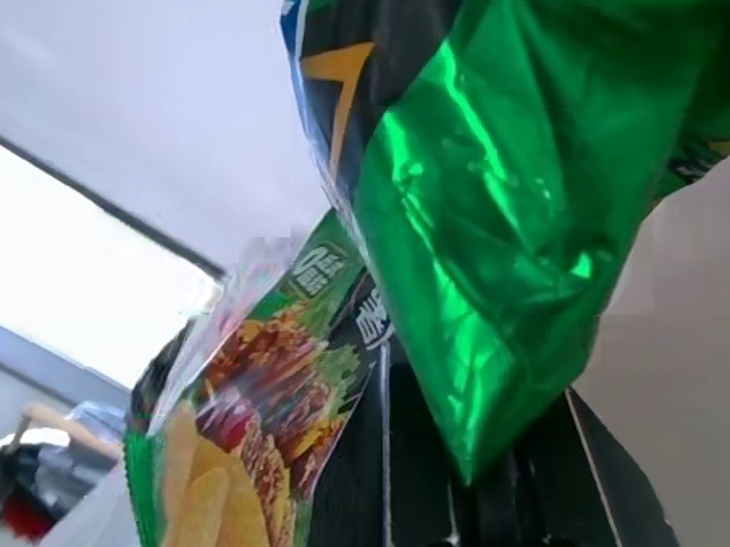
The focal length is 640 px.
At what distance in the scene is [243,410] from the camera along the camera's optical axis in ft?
0.44

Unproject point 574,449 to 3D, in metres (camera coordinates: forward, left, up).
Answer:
(0.065, -0.022, -0.018)

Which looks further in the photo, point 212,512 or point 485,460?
point 212,512

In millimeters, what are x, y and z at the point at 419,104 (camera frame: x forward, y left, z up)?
(64, -5, 17)

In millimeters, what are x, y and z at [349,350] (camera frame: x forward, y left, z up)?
(118, 3, -14)

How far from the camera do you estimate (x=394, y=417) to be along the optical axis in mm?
68

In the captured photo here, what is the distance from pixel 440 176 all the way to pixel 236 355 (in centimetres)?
9.9

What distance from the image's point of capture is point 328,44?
76 millimetres

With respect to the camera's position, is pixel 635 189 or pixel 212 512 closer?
pixel 635 189

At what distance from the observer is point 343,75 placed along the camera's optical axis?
0.237 ft

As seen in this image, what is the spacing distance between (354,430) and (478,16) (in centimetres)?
4.4

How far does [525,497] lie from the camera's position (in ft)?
0.20

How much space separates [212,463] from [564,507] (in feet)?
0.30

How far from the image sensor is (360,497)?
0.202 ft

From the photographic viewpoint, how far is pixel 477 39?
6.1 cm

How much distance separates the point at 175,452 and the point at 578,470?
0.376 feet

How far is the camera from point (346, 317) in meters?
0.13

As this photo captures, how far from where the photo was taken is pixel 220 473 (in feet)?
0.42

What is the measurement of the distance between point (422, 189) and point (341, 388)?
0.06 meters
